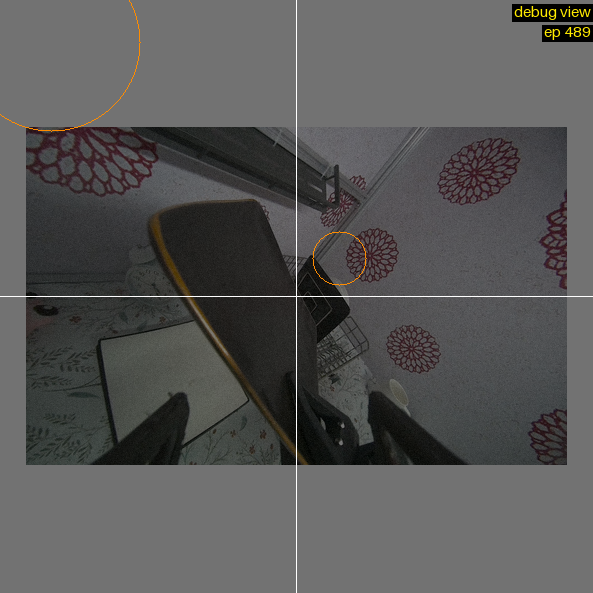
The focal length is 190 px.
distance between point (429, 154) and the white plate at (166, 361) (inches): 38.8
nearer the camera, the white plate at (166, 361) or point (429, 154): white plate at (166, 361)
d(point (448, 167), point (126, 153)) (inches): 34.9
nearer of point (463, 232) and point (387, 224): point (463, 232)
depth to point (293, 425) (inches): 5.5
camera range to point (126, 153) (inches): 13.0
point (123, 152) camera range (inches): 12.9
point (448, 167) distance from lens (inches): 24.3
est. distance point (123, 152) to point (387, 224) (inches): 32.4
